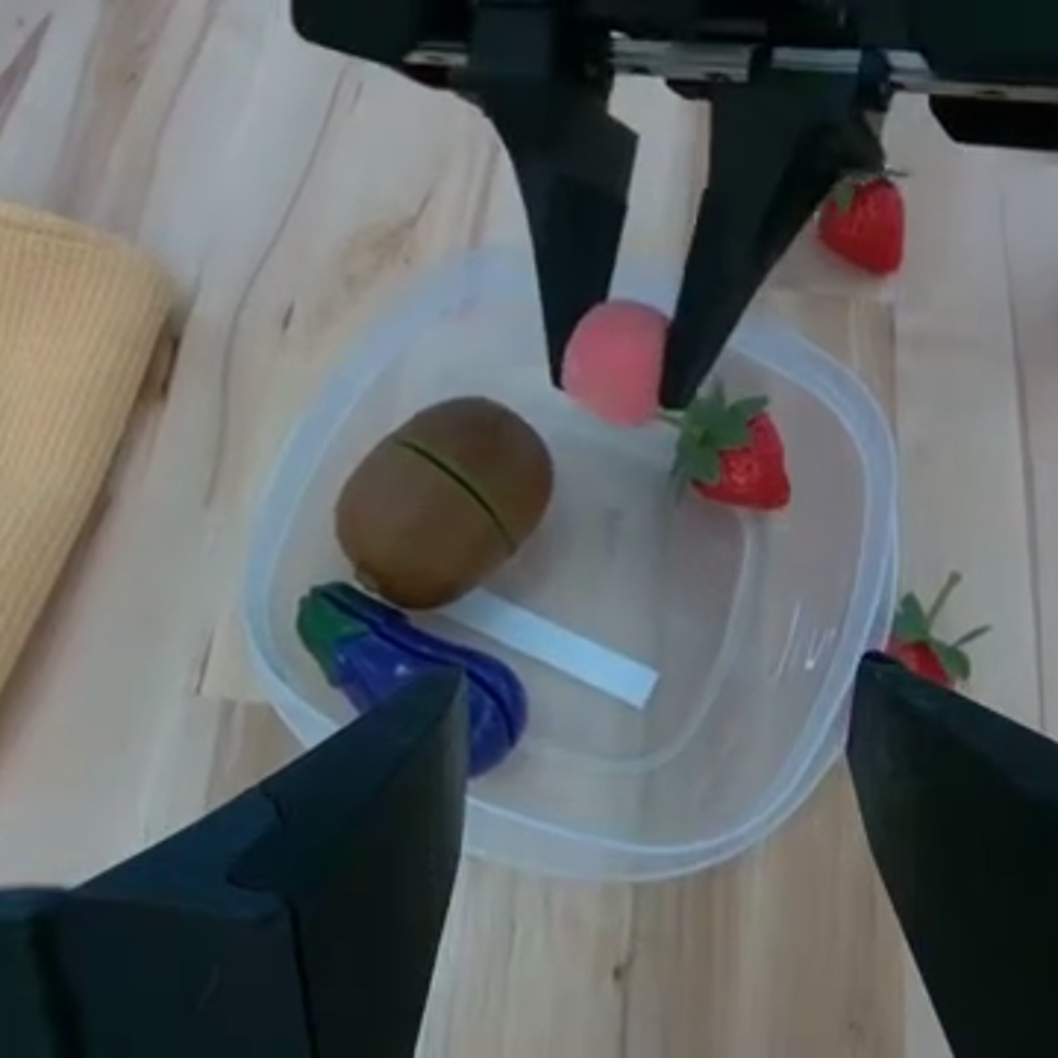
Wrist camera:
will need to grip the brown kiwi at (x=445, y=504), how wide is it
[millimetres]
66 millimeters

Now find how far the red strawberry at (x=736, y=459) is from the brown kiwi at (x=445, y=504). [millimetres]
92 millimeters

